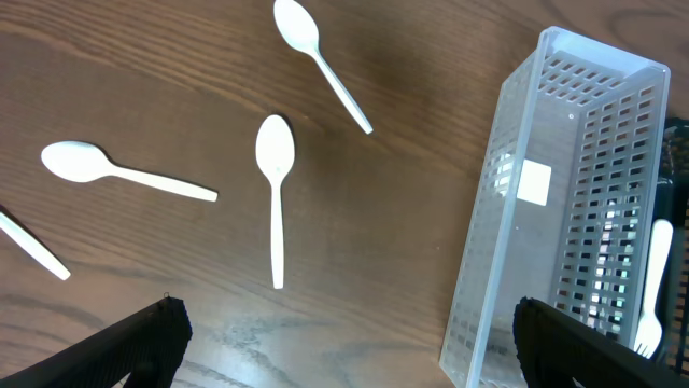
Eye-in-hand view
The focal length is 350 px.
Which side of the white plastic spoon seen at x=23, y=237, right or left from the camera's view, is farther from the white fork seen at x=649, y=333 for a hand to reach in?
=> left
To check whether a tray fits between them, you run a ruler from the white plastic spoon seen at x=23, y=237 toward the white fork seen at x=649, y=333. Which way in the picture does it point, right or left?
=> right
